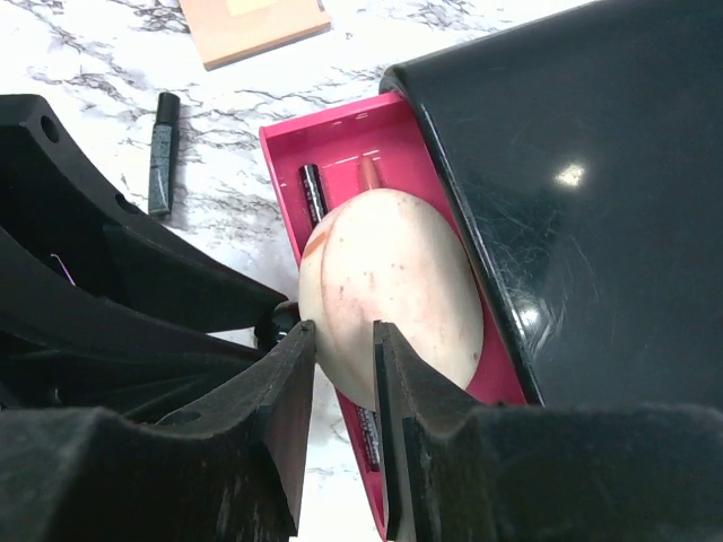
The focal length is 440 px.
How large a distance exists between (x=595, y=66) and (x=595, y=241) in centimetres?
6.9

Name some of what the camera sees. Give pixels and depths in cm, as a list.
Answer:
- slim dark tube [165, 153]: 32.4 cm
- round peach compact [390, 282]: 15.8 cm
- slim black-and-red tube [312, 192]: 20.2 cm

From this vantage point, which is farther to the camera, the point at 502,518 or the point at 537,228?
the point at 537,228

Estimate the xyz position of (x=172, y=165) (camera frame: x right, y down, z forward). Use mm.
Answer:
(-144, -81, 329)

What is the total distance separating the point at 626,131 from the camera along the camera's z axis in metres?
0.17

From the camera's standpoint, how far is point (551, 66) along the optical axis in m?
0.17

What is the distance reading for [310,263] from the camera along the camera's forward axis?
0.15 meters

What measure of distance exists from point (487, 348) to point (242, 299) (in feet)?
0.35

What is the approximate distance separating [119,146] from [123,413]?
27.1 centimetres

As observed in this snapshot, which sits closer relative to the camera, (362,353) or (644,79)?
(362,353)

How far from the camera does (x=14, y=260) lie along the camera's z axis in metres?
0.10

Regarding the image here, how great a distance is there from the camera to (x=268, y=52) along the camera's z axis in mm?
354

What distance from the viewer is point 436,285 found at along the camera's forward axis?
17.3 cm

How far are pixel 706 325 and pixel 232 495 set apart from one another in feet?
0.59

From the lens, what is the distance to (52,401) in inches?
5.09

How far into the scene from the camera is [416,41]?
0.36 meters

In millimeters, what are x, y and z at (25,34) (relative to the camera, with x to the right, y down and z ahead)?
(-265, -187, 341)

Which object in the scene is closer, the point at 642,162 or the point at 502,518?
the point at 502,518
